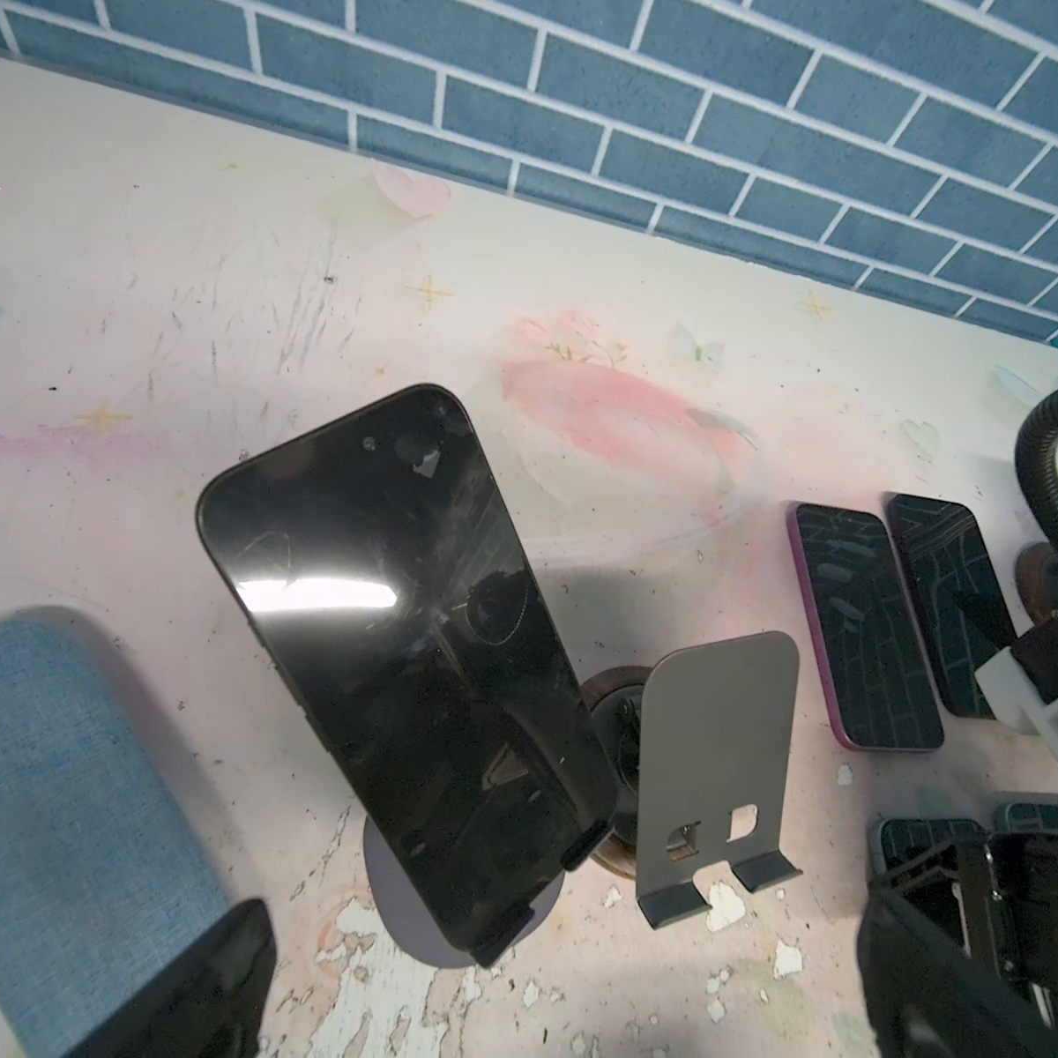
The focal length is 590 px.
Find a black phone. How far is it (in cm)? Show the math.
Position in the image: (407, 659)
Endpoints: (316, 735), (554, 626)
Span in the image = √((554 − 316)² + (735 − 626)²) = 262 px
Physical span ≈ 7.1 cm
Depth = focal length × physical span / span in the image = 590 × 7.1 / 262 = 16.0 cm
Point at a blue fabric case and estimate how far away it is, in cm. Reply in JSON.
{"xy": [40, 806], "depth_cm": 19.5}
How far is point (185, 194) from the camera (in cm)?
37.0
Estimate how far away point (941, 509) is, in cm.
42.9
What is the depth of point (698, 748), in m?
0.22
